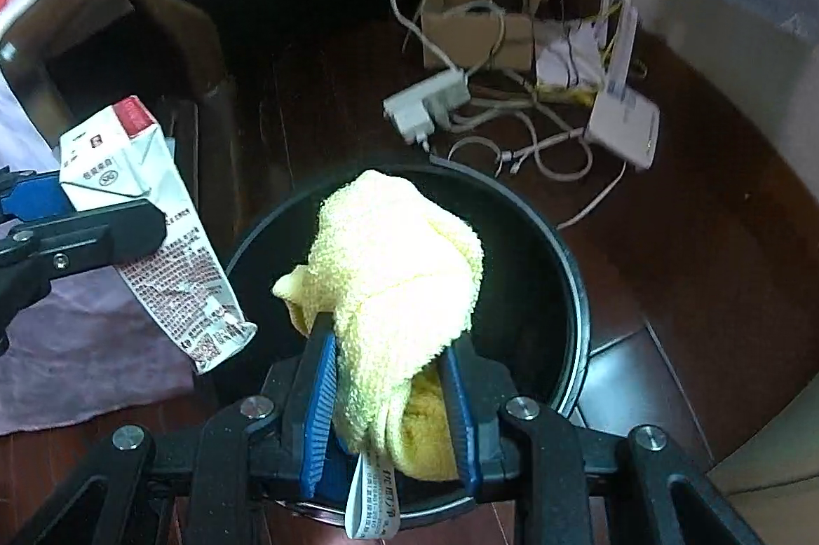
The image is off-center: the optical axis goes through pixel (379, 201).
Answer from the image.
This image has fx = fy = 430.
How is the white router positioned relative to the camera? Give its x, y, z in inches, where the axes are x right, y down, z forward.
14.1, -5.7, 22.3
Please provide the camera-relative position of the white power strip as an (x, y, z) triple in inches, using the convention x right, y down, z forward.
2.5, -6.6, 25.2
